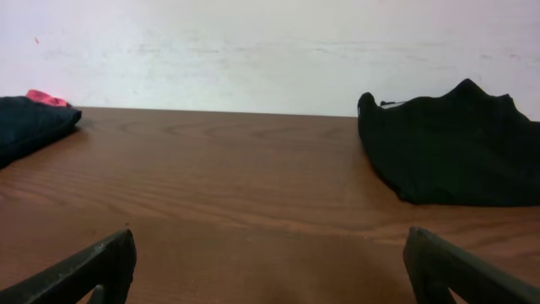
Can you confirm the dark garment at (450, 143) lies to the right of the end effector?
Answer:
yes
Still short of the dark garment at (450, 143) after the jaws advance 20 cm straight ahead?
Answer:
yes
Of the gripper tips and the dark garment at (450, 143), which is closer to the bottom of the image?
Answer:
the gripper tips
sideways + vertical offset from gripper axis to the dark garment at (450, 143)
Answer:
right by 28.3 cm, down by 9.4 cm
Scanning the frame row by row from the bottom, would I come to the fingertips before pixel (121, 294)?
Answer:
no
